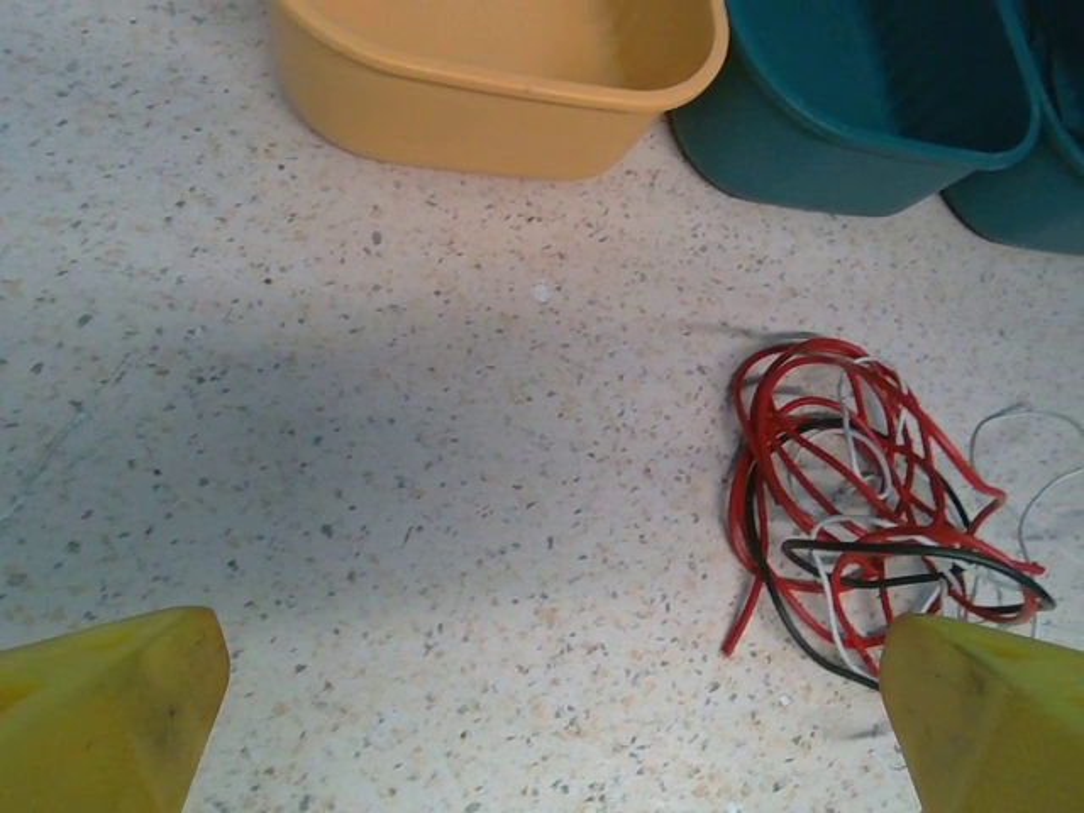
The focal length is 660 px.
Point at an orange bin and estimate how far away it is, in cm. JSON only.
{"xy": [532, 88], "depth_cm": 19.7}
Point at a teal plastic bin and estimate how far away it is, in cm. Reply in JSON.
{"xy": [844, 105], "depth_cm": 34.6}
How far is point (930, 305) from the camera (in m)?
0.327
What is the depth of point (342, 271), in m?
0.230
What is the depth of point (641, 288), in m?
0.270
